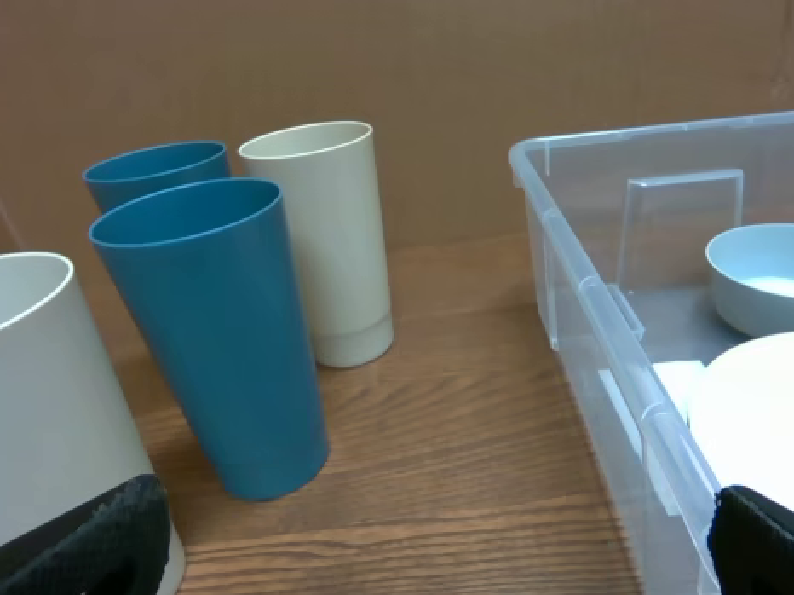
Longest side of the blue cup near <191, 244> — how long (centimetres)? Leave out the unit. 17.8
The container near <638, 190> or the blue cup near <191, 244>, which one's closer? blue cup
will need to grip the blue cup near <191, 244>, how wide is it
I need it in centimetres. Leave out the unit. 7.4
